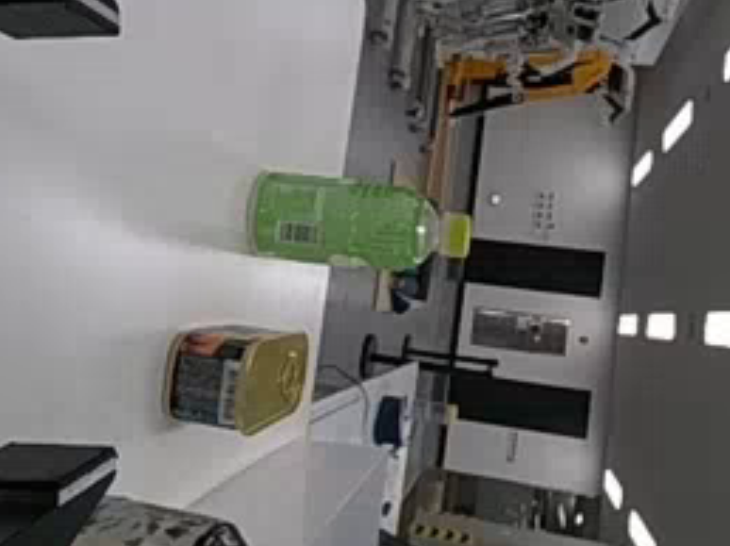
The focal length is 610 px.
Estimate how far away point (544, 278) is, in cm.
970.5
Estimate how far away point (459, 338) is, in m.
9.867
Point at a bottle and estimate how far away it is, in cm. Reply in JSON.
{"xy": [326, 222], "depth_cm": 40.8}
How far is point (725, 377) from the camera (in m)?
4.916
